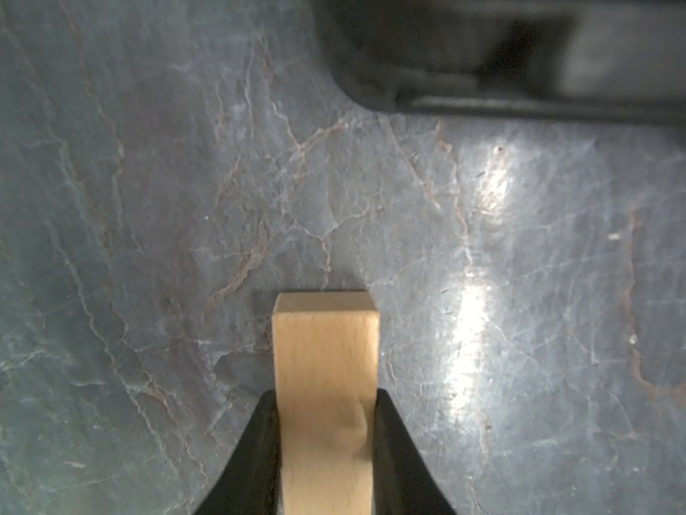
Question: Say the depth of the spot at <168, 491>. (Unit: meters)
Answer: approximately 0.115 m

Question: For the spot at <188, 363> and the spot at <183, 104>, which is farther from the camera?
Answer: the spot at <188, 363>

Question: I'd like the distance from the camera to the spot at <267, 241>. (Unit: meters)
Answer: approximately 0.088 m

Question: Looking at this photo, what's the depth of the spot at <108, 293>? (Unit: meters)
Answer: approximately 0.091 m

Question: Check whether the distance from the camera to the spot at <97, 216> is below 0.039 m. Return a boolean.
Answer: false

